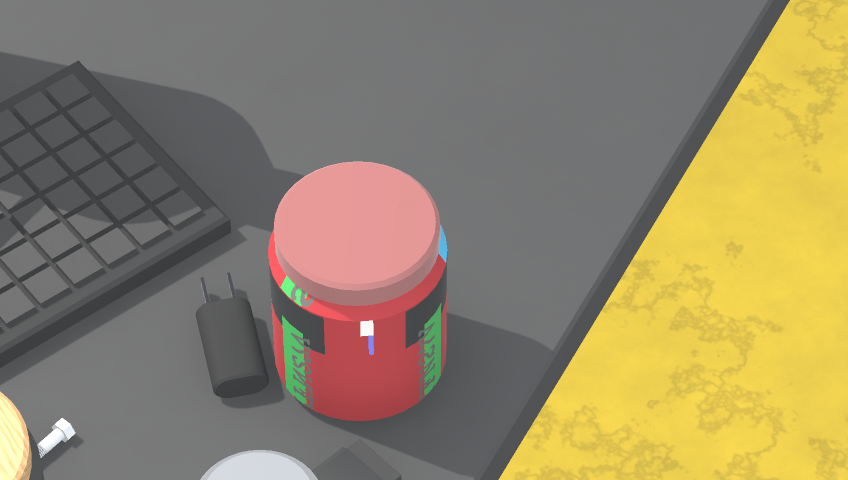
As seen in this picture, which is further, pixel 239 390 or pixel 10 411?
pixel 239 390

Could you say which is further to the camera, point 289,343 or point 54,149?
point 54,149

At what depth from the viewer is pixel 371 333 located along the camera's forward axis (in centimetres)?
135.4

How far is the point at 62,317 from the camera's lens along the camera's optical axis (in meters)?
1.435

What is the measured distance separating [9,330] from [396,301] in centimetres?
19.7

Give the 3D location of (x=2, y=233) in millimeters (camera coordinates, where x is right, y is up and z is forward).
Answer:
(-200, 3, 1460)

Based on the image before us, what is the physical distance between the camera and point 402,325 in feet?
4.453

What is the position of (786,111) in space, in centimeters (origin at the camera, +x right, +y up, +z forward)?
(30.3, 10.8, 257.5)

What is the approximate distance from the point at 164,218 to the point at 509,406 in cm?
19.2

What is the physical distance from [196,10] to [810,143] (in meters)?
1.073

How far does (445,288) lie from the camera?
1381mm

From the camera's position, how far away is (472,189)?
1.499 meters

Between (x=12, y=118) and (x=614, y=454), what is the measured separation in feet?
3.102

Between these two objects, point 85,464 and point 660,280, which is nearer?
point 85,464

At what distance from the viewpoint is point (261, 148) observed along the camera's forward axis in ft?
4.972

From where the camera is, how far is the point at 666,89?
1.540m

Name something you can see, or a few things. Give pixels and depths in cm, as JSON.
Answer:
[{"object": "charger", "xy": [231, 345], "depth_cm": 141.9}]

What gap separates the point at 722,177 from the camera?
8.299 feet
